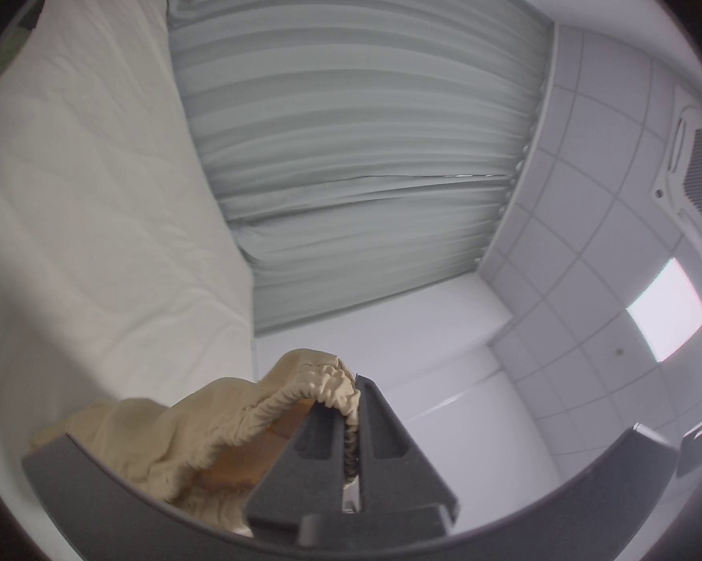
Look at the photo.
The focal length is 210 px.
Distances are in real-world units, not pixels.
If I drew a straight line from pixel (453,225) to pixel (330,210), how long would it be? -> 1.18 m.
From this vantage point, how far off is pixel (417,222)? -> 1.61 m.
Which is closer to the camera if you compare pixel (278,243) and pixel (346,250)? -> Pixel (278,243).
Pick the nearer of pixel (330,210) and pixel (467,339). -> Pixel (330,210).
